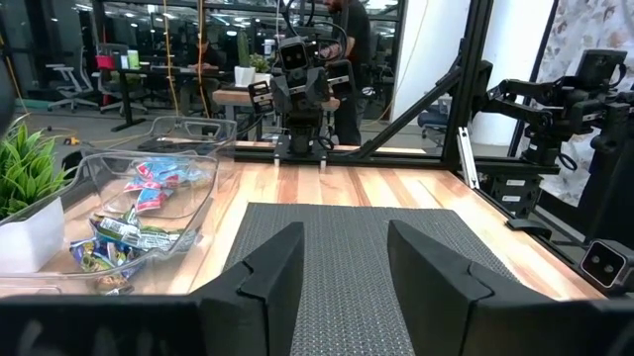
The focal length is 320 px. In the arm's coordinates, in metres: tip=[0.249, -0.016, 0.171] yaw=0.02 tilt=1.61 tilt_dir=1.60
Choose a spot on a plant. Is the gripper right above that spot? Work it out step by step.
Plant: at (30, 182)
Going straight down, the gripper lands: below the image
Offset right in the image ≈ -0.309 m
Offset up in the image ≈ 0.213 m
Image right, in the arm's axes = (cos(yaw), sin(yaw)) = (cos(0.02), sin(0.02)) = (1.000, 0.020)
Image up, in the arm's axes = (-sin(yaw), cos(yaw)) = (-0.020, 1.000)
Move = offset right × image right + offset up × image up = -0.309 × (1.000, 0.020) + 0.213 × (-0.020, 1.000) = (-0.313, 0.207) m
Goal = tip + move = (0.249, -0.016) + (-0.313, 0.207) = (-0.064, 0.191) m
Distance to move = √((-0.313)² + 0.207²) = 0.375 m
Lined up (within 0.02 m)? 0.375 ≥ 0.02, so no
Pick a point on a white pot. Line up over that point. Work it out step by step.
White pot: at (32, 237)
Going straight down, the gripper lands: below the image
Offset right in the image ≈ -0.309 m
Offset up in the image ≈ 0.201 m
Image right, in the arm's axes = (cos(yaw), sin(yaw)) = (cos(0.02), sin(0.02)) = (1.000, 0.020)
Image up, in the arm's axes = (-sin(yaw), cos(yaw)) = (-0.020, 1.000)
Move = offset right × image right + offset up × image up = -0.309 × (1.000, 0.020) + 0.201 × (-0.020, 1.000) = (-0.313, 0.195) m
Goal = tip + move = (0.249, -0.016) + (-0.313, 0.195) = (-0.064, 0.179) m
Distance to move = √((-0.313)² + 0.195²) = 0.369 m
Lined up before moving (within 0.02 m)? 0.369 ≥ 0.02, so no
